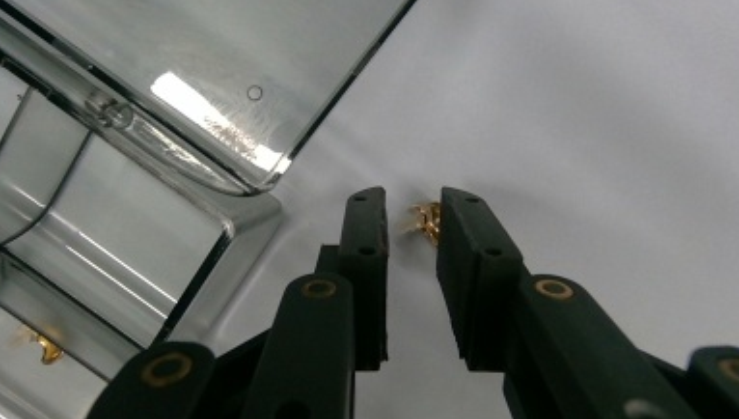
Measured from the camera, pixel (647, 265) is 113 mm away.
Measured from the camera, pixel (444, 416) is 126 mm away.
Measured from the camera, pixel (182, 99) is 118 mm away.
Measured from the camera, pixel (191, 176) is 77 mm away.
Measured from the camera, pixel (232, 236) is 78 mm away.
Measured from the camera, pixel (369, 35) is 111 mm away.
